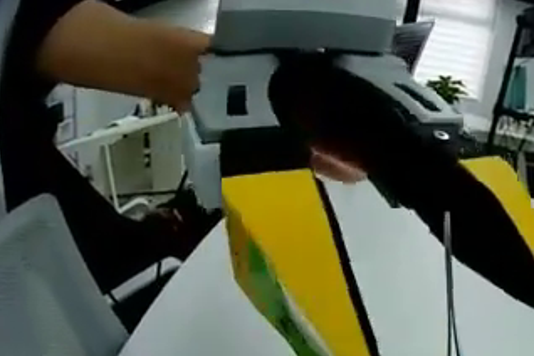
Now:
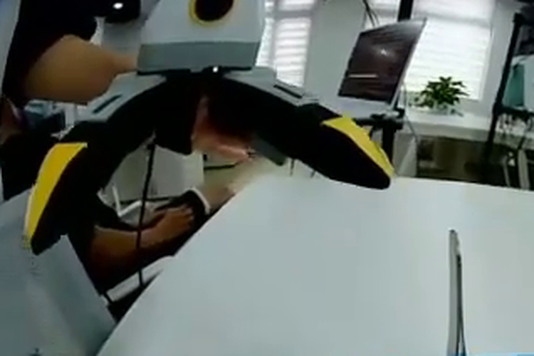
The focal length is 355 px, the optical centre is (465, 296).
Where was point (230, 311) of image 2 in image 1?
[245, 325]
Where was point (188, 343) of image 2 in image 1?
out of view
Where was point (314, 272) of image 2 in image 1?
hidden
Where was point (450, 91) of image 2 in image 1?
[450, 90]
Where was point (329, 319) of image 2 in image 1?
hidden
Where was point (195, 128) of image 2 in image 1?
moved
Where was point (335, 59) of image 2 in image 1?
hidden
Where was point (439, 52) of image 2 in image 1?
[439, 51]
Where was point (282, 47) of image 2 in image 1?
hidden
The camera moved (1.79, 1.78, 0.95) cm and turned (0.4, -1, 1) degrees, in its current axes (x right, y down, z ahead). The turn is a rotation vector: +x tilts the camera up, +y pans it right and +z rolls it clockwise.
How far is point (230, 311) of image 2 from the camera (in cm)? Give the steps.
In image 1: (245, 325)
Lens distortion: too large to triangulate
Depth ≈ 25.9 cm
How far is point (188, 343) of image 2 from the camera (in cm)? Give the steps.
In image 1: out of view, so can't triangulate
Depth ≈ 21.5 cm
